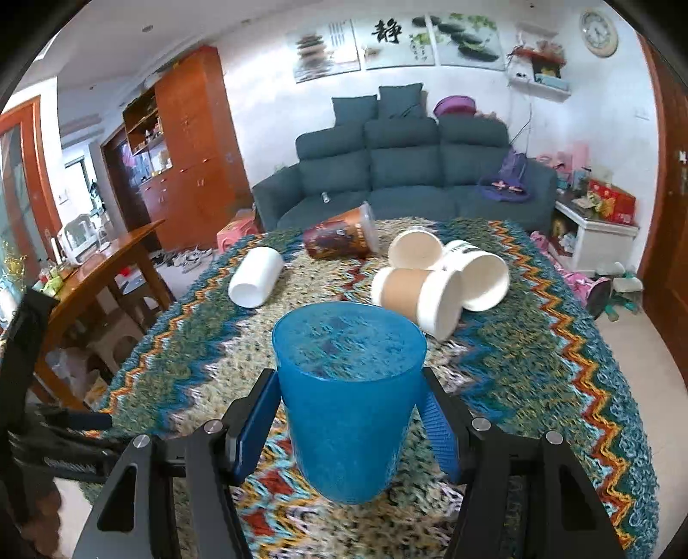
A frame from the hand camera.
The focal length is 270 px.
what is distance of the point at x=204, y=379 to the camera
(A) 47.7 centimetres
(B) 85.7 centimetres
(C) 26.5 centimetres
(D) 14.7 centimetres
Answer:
(C)
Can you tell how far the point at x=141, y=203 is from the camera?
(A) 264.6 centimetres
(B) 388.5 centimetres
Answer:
(A)
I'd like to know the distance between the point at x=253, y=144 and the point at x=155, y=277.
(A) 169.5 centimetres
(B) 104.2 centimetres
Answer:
(A)
